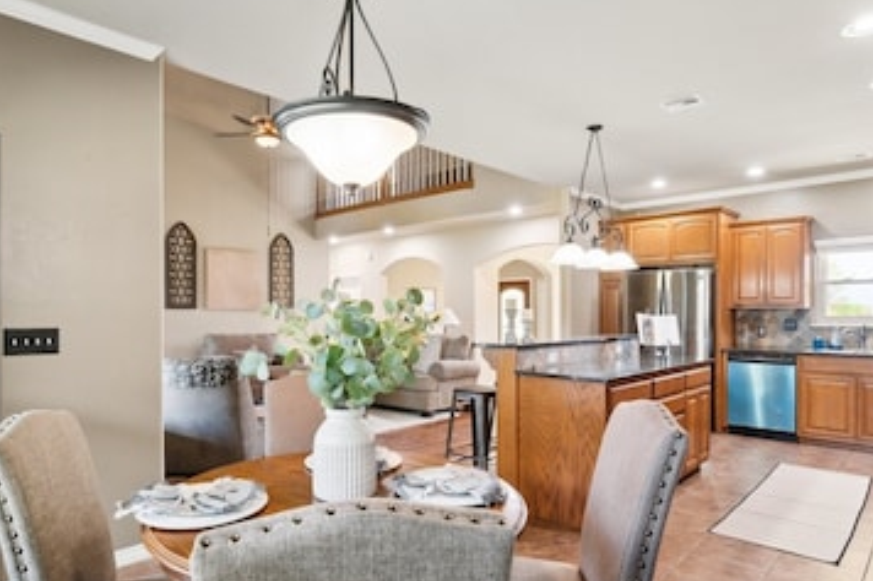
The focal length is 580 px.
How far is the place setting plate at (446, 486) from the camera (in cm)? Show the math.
Edge pixels: (386, 485), (503, 491)
Real size ≈ 32.7 cm
Size in the image = √((503 − 386)² + (491 − 485)²) = 117 px
Depth = focal length × real size ÷ size in the image = 580 × 32.7 ÷ 117 = 162.1 cm
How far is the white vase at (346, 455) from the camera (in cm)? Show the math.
Edge pixels: (341, 408), (341, 503)
Real size ≈ 26.5 cm
Size in the image = 503 − 408 = 95 px
Depth = focal length × real size ÷ size in the image = 580 × 26.5 ÷ 95 = 161.8 cm
